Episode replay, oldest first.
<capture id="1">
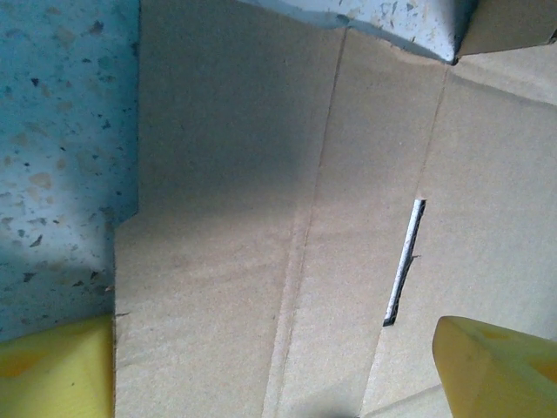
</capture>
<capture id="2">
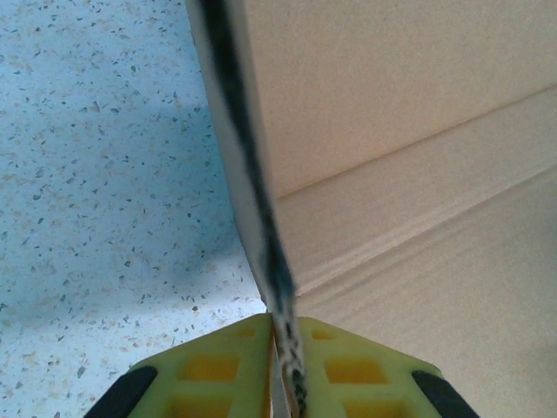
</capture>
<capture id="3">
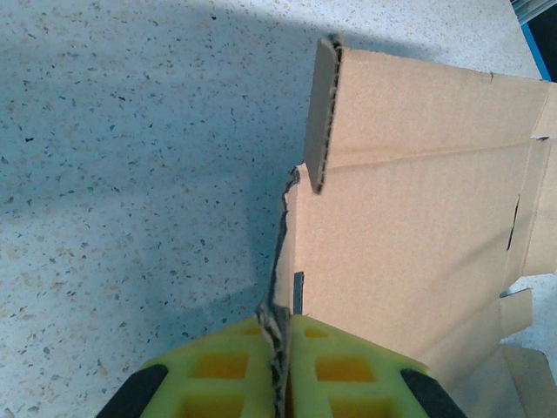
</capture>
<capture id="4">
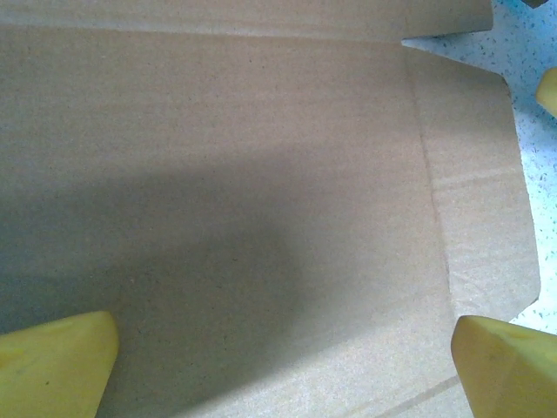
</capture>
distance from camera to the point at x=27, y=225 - 9.9 cm
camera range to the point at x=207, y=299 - 11.7 cm
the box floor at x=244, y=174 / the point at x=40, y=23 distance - 8.0 cm
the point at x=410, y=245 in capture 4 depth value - 15.4 cm
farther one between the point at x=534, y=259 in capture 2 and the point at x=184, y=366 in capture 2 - the point at x=534, y=259 in capture 2
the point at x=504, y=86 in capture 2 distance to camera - 20.0 cm
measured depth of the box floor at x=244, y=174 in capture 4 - 12.7 cm
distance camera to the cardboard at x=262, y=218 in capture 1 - 10.4 cm
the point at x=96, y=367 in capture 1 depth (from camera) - 7.6 cm
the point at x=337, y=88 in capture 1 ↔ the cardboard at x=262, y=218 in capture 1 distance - 4.6 cm
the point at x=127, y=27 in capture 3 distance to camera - 23.2 cm
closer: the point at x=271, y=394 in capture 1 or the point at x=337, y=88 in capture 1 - the point at x=337, y=88 in capture 1
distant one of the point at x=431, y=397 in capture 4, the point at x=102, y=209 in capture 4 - the point at x=431, y=397 in capture 4
